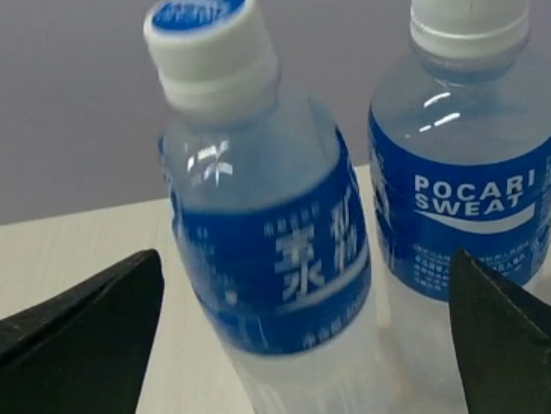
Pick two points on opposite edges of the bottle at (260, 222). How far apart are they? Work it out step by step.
True size ≈ 5.6 cm
Opposite edges: (175, 238), (362, 203)
Size in pixels = √((362 - 175)² + (238 - 203)²) = 190 px
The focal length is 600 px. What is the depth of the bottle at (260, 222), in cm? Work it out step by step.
Distance = focal length · true size / size in pixels = 600 · 5.6 / 190 = 17.7 cm
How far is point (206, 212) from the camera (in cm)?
15.7
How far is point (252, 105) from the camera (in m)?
0.15
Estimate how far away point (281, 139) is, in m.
0.15
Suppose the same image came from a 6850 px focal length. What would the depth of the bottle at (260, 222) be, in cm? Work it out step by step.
Distance = focal length · true size / size in pixels = 6850 · 5.6 / 190 = 201.9 cm
